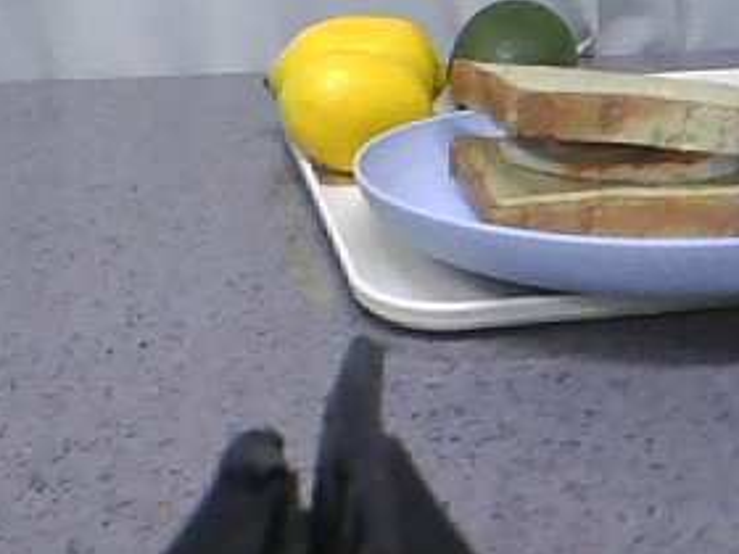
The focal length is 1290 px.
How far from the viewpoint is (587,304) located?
0.481 metres

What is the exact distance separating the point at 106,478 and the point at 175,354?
0.078 meters

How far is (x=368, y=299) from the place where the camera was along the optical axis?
48.2 centimetres

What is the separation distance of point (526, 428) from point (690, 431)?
0.171ft

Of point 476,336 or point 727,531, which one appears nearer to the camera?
point 727,531

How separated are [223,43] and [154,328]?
0.346 metres

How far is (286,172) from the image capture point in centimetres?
63.6

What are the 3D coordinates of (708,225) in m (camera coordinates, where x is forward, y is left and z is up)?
(0.504, -0.131, 0.020)

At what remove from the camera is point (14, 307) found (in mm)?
501

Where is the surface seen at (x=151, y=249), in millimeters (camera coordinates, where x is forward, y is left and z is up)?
(553, 94, 12)

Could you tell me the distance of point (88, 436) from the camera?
0.417 meters

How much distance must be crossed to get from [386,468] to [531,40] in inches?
22.11

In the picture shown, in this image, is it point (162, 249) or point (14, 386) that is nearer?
point (14, 386)

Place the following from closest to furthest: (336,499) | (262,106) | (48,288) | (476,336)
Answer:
(336,499)
(476,336)
(48,288)
(262,106)

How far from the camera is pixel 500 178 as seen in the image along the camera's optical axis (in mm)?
526

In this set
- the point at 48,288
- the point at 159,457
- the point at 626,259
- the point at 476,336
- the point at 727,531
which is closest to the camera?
the point at 727,531

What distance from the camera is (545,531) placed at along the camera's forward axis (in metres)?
0.373

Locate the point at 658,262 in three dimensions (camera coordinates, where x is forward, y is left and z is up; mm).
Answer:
(439, -97, 5)

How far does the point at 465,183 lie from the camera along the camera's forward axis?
0.557m

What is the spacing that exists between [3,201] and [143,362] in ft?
0.580

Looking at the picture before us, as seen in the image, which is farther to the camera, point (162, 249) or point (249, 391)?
point (162, 249)

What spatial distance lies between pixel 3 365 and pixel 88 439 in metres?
0.063

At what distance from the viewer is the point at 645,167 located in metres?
0.512
